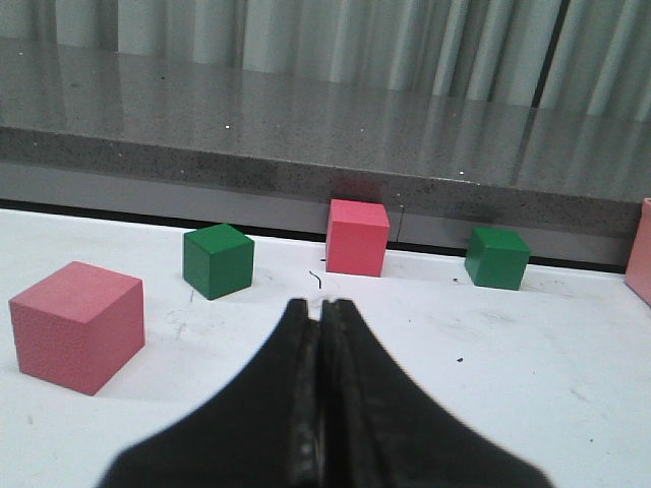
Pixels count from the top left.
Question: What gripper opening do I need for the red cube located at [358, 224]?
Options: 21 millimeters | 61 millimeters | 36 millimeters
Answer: 61 millimeters

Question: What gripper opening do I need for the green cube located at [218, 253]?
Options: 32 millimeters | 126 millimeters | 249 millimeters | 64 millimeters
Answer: 64 millimeters

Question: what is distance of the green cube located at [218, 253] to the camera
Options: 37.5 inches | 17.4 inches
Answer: 17.4 inches

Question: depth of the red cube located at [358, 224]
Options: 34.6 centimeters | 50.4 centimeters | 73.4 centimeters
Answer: 50.4 centimeters

